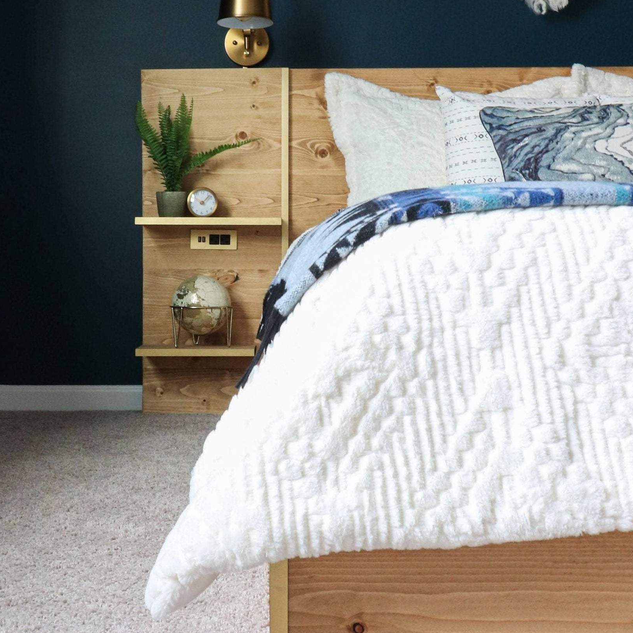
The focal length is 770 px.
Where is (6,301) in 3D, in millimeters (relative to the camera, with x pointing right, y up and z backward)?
(-1084, 54, -2682)

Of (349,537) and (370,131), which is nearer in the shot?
(349,537)

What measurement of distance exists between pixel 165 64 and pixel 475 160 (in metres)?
1.26

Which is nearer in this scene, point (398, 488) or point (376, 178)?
point (398, 488)

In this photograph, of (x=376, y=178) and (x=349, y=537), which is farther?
(x=376, y=178)

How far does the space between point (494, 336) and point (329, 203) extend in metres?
1.89

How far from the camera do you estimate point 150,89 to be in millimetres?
2647

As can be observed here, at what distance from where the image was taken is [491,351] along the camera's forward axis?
0.83 m

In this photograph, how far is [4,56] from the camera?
2630mm

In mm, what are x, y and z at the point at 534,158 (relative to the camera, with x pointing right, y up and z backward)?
(517, 375, -1823)

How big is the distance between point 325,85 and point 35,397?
4.85ft

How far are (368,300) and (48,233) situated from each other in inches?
83.0

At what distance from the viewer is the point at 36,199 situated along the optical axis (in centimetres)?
266

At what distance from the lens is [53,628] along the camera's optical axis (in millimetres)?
1115

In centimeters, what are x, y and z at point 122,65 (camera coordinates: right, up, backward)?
(-68, 88, -266)

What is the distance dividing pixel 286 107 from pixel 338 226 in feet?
5.68

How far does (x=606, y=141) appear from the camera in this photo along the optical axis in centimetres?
184

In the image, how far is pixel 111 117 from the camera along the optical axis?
267cm

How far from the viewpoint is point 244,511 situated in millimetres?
785

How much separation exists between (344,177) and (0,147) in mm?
1195

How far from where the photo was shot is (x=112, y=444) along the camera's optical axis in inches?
86.8
